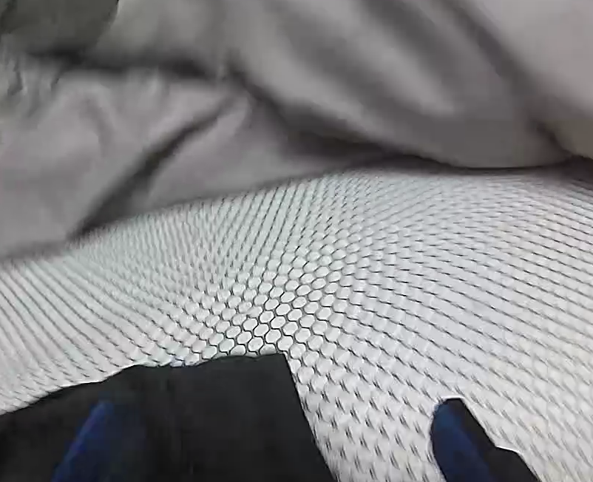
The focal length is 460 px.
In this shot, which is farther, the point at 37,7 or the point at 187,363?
the point at 37,7

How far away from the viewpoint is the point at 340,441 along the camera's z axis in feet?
0.631

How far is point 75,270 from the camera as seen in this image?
13.21 inches

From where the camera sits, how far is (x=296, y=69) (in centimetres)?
32.4

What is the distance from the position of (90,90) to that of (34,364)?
0.265 meters

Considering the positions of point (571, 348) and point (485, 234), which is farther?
point (485, 234)

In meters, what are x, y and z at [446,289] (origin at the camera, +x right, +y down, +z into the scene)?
(0.086, 0.027, 0.251)

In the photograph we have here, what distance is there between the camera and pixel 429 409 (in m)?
0.197

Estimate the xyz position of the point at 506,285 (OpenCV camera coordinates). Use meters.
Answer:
(0.122, 0.024, 0.244)

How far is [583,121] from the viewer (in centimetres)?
26.1

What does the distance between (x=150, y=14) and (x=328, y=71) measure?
181mm

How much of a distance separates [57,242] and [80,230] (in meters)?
0.026

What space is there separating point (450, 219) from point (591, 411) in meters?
0.159

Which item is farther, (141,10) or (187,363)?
(141,10)

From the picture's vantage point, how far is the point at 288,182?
1.209 ft

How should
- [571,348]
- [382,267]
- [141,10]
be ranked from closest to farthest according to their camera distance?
[571,348]
[382,267]
[141,10]

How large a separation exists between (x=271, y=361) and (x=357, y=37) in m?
0.226

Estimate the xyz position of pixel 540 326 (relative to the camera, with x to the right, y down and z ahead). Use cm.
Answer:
(13.2, 4.3, 21.7)

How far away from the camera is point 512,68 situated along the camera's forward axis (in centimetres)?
26.5

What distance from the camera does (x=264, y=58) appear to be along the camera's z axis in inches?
12.96

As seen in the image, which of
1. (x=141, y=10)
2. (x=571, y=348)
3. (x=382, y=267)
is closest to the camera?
(x=571, y=348)

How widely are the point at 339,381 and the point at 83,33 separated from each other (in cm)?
41.0

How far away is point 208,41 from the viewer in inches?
13.76
